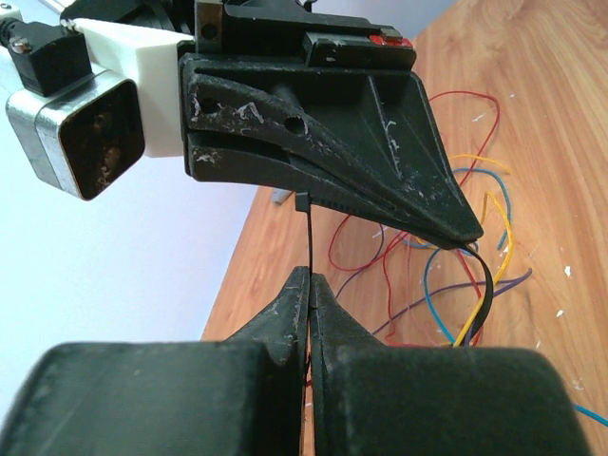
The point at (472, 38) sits 17 in from the camera.
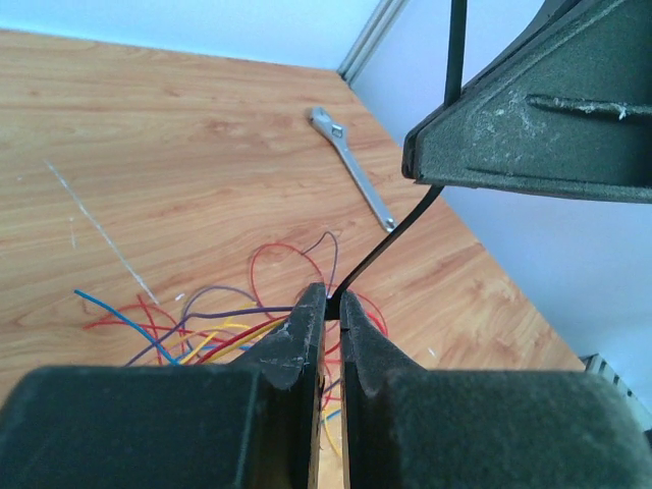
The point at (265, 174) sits 20 in from the camera.
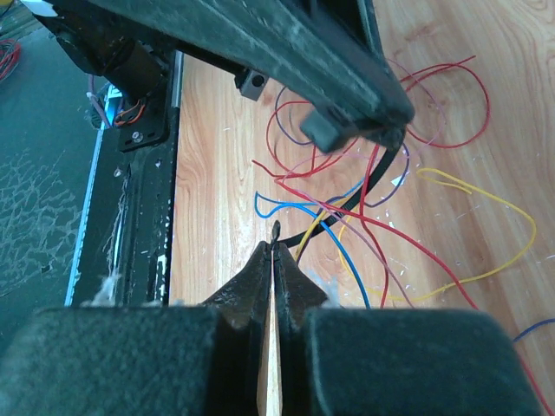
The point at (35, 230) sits 17 in from the camera.
